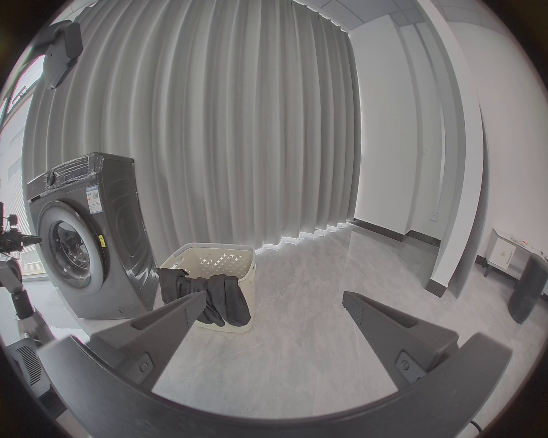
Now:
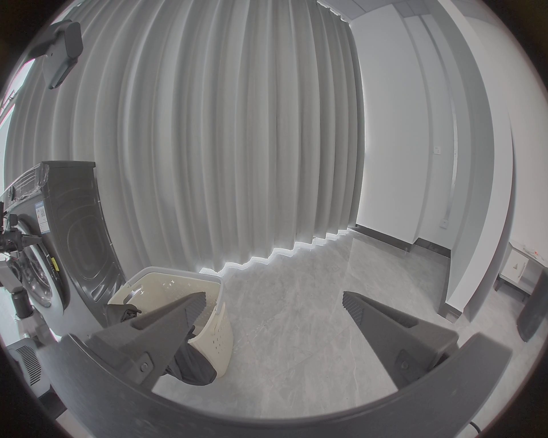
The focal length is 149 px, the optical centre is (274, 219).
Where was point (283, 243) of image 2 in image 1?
[290, 233]
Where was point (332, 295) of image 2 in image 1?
[332, 272]
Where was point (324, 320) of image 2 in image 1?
[327, 289]
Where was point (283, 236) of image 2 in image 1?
[290, 227]
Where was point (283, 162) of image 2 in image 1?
[291, 163]
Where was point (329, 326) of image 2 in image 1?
[331, 293]
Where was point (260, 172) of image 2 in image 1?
[272, 172]
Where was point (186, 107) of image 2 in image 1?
[213, 117]
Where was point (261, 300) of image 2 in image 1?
[275, 275]
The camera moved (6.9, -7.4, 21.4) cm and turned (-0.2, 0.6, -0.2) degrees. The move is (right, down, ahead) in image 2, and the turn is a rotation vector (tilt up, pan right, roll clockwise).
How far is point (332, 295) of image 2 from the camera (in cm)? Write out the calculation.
In image 1: (332, 272)
Lens distortion: too large to triangulate
Depth by eye ~ 79.7 cm
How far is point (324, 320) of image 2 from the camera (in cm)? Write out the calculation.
In image 1: (327, 289)
Lens distortion: too large to triangulate
Depth by eye ~ 64.4 cm
